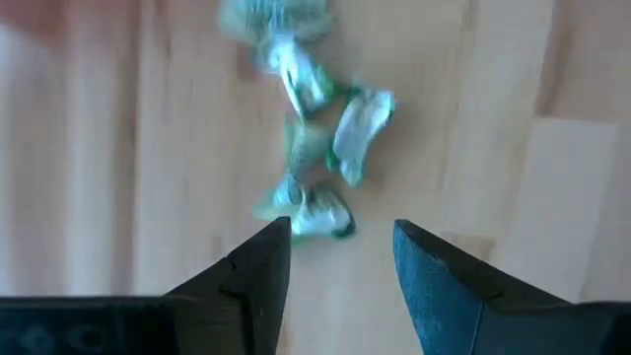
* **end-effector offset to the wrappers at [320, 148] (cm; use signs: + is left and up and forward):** [0.9, 1.4, 6.9]
